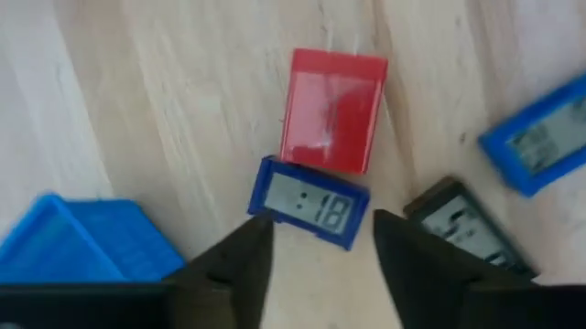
Depth comparison between the little blue digital clock at pixel (x=314, y=201) and the red block: which is farther?
The little blue digital clock is the farther one.

Determine the physical width of the red block.
It measures about 4.3 cm.

Figure out the length of the little blue digital clock at pixel (x=314, y=201).
Best guess, 6.2 cm.

I'd like to know the width of the little blue digital clock at pixel (x=314, y=201).
About 3.4 cm, judging by the image.

From the little blue digital clock at pixel (x=314, y=201), how far is the blue basket at pixel (x=106, y=247)?
The distance is about 10.8 cm.

